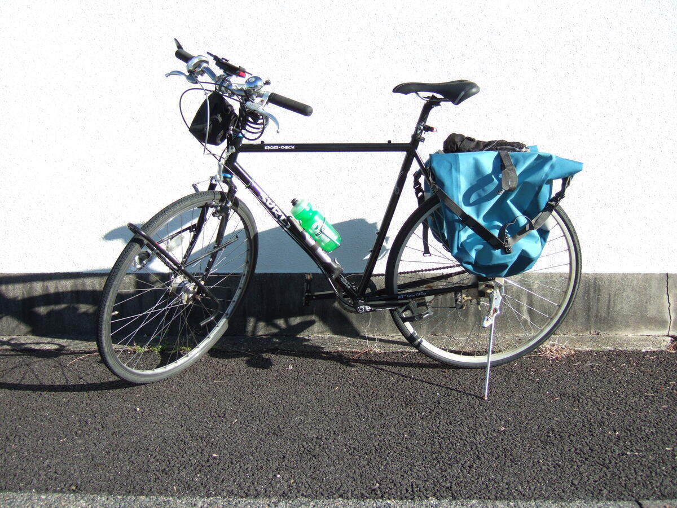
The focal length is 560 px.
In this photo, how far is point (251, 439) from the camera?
256 centimetres

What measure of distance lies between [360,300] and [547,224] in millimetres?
1055

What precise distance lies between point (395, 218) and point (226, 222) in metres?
1.15

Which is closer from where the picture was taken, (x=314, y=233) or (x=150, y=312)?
(x=314, y=233)

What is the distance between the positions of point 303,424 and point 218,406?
0.48m

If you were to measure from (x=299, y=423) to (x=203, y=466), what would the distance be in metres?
0.50

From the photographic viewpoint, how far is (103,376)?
10.4 ft

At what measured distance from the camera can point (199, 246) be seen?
3334 millimetres

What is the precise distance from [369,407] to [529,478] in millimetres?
835

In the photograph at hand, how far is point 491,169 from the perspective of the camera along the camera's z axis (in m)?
2.79

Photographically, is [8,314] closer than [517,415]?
No

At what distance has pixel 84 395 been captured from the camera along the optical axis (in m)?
2.96

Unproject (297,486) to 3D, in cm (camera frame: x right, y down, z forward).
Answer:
(-16, 92, 224)

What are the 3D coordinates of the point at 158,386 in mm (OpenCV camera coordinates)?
(-973, 714, 3045)

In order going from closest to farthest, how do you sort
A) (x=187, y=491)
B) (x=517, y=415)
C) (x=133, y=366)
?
(x=187, y=491)
(x=517, y=415)
(x=133, y=366)

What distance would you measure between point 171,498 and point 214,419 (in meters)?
0.56

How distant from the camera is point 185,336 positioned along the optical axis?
3.65m

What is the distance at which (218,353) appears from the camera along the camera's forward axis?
11.3ft

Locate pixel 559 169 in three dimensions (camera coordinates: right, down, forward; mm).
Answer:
(1086, -416, 2766)

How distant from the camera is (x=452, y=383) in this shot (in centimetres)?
306

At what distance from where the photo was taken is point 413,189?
3.54 meters

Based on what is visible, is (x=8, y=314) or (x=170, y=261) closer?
(x=170, y=261)

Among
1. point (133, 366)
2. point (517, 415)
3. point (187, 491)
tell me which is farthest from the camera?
point (133, 366)
